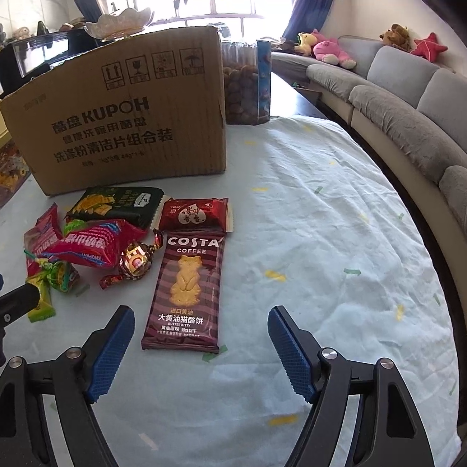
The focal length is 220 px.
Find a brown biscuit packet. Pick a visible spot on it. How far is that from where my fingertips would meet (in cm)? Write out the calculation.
Where the fingertips would meet: at (202, 308), depth ≈ 12.9 cm
Brown biscuit packet: at (183, 318), depth ≈ 12.6 cm
Forward = object depth - fingertip depth = 12.6 - 12.9 = -0.3 cm
Right of the fingertips ≈ -1.2 cm
Down from the fingertips ≈ 0.5 cm
Straight-line distance = √(forward² + right² + down²) = √((-0.3)² + (-1.2)² + 0.5²) = 1.3 cm
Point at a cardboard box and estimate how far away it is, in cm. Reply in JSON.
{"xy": [135, 107], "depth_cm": 15.4}
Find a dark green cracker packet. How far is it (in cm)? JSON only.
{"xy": [135, 205], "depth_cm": 17.6}
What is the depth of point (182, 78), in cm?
13.4
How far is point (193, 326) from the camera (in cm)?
12.3
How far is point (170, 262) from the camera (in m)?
0.15
